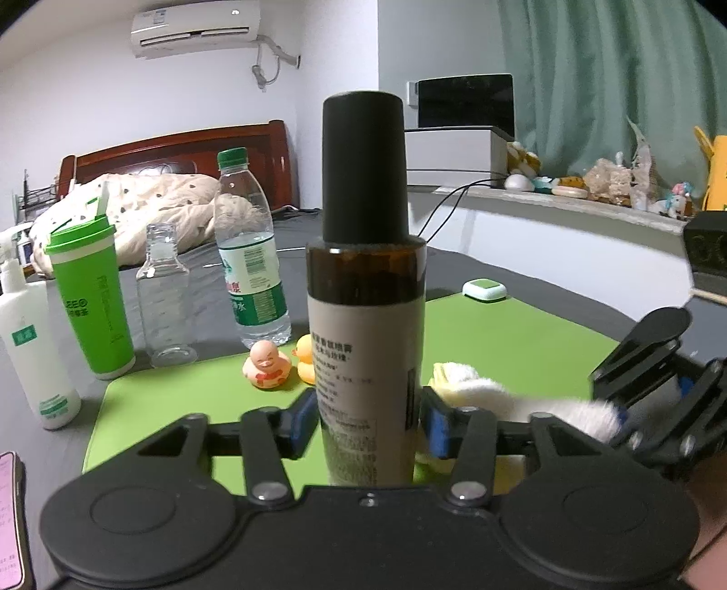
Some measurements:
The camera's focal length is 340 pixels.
Is point <543, 371> less than 10 cm from the camera? Return JSON.
=> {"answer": false}
Ranking point <451, 541> and point <281, 433> by distance from the camera, which comes out farther? Return JSON.
=> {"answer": "point <281, 433>"}
Please report the distance between the lens and point <287, 133>. Use centimeters. Return JSON.
=> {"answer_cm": 190.8}
Tell me the distance from the viewpoint to point <148, 154>. Use centimeters. Return JSON.
=> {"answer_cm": 153.0}
Which is more close to camera, point <388, 245> or point <172, 361>? Return JSON.
=> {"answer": "point <388, 245>"}
Give the 3D distance separating point <543, 371> and point <388, 245>. Use centimeters. Return JSON.
=> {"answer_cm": 26.4}
